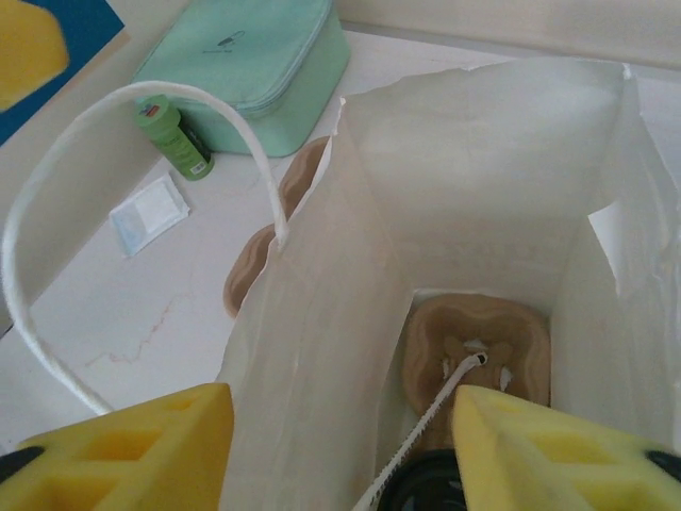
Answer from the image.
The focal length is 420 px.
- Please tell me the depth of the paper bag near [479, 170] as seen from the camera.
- About 7.9 inches.
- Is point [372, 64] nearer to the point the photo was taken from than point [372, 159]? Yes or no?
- No.
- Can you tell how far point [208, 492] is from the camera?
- About 3.1 inches.
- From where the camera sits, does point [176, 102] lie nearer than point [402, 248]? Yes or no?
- No.
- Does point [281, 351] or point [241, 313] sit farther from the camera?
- Point [281, 351].
